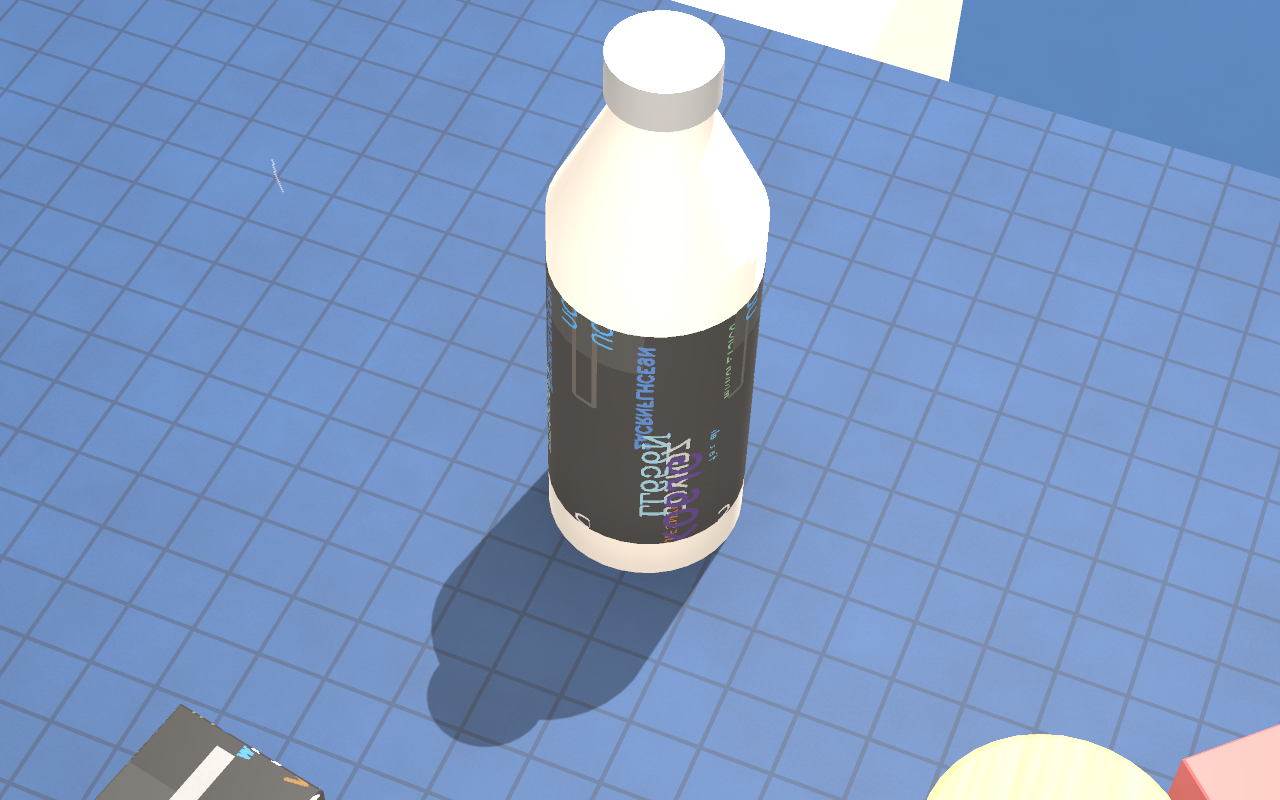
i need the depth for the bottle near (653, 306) ~0.590 m
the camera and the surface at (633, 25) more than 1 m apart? no
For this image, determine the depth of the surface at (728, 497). ~0.675 m
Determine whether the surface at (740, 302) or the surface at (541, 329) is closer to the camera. the surface at (740, 302)
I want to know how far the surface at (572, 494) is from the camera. ~0.670 m
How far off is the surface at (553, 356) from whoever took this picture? ~0.635 m
